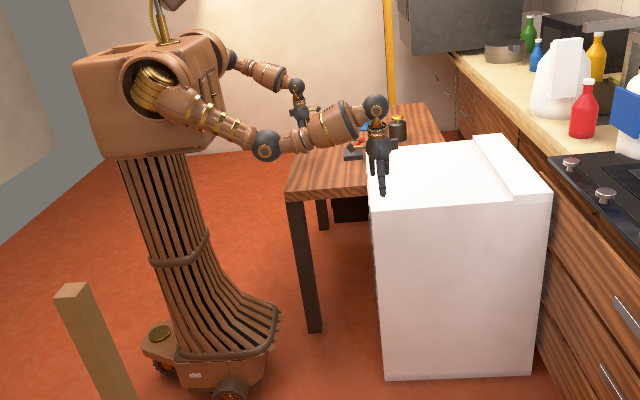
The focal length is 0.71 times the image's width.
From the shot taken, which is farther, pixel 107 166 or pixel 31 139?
pixel 31 139

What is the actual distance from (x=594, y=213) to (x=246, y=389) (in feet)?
5.306

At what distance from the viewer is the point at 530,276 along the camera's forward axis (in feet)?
5.644

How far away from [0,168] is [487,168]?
5053mm

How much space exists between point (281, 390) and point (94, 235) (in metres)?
2.275

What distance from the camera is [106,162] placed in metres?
5.068

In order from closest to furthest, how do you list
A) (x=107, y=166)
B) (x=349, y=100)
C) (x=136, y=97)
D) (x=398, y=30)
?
(x=136, y=97) → (x=398, y=30) → (x=349, y=100) → (x=107, y=166)

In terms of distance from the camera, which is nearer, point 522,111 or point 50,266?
point 522,111

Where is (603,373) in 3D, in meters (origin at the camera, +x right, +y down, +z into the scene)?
(0.819, 0.501, 1.325)

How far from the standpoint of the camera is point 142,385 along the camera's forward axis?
217.1 cm

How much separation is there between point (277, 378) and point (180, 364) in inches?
17.57

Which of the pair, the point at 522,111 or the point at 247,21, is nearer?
the point at 522,111

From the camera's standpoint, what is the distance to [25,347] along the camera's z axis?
8.241ft

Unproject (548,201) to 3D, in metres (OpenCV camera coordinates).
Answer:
(0.783, 0.005, 1.572)

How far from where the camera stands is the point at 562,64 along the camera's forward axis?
71.62 inches

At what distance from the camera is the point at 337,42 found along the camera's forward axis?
430.5cm

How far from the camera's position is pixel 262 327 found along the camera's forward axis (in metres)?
1.984

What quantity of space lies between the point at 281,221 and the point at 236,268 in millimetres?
602

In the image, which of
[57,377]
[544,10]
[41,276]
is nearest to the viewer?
[57,377]

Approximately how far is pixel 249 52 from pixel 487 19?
7.229ft

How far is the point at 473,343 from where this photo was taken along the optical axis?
189.0cm

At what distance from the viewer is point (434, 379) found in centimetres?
199.9

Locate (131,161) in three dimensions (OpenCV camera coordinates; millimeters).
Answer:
(-640, -131, 1559)
